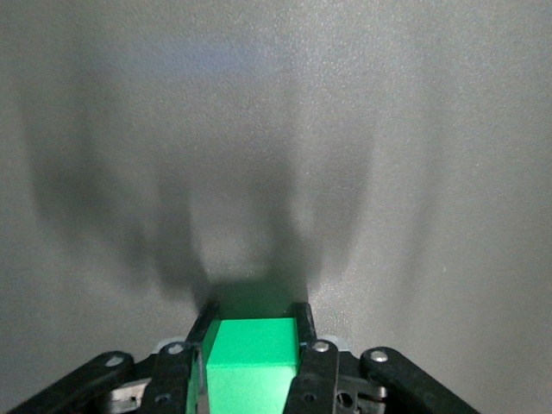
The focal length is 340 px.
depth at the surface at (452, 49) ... 13 cm
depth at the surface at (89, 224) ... 14 cm
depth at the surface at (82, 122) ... 13 cm
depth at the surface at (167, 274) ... 15 cm
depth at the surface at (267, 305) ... 16 cm
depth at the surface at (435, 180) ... 15 cm
